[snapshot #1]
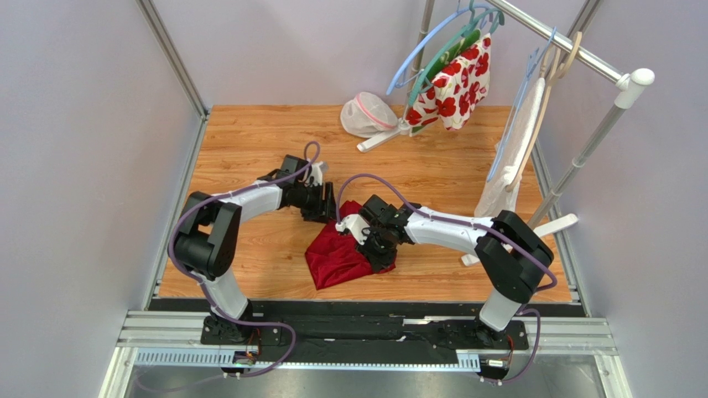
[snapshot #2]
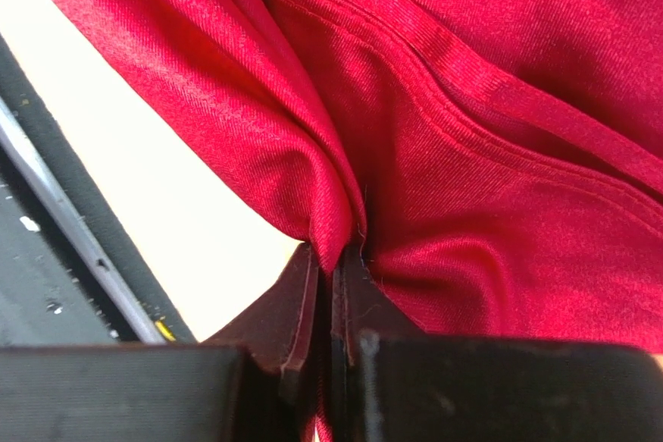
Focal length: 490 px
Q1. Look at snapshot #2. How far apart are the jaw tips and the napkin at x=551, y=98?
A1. About 7.6 cm straight-line.

